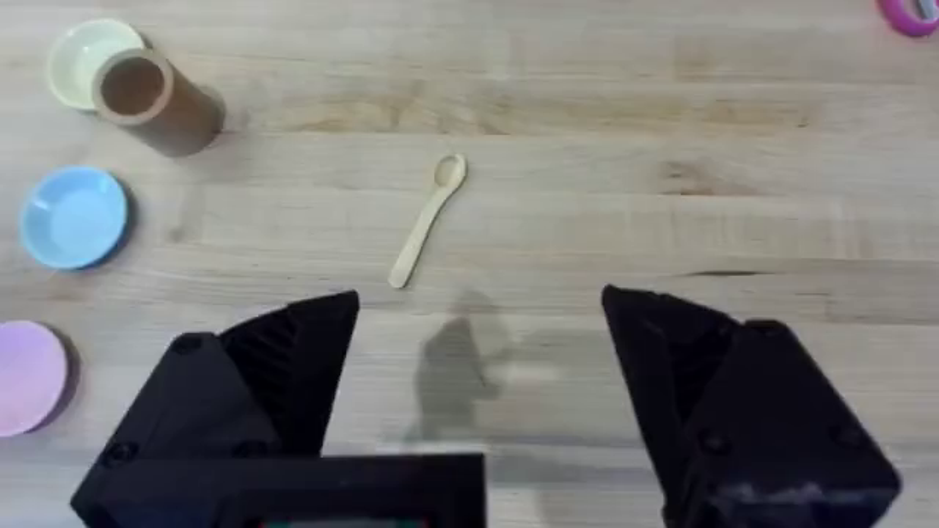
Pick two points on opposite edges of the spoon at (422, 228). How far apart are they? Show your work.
Real span ≈ 11.2 cm
Edge pixels: (393, 287), (460, 154)
Span in pixels = √((460 - 393)² + (287 - 154)²) = 149 px
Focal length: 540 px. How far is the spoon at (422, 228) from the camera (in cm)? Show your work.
Depth = focal length · real span / span in pixels = 540 · 11.2 / 149 = 40.6 cm
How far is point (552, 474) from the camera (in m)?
0.359
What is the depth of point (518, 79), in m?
0.418
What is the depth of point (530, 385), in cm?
37.2
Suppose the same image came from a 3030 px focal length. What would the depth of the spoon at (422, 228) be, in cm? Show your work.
Depth = focal length · real span / span in pixels = 3030 · 11.2 / 149 = 227.8 cm
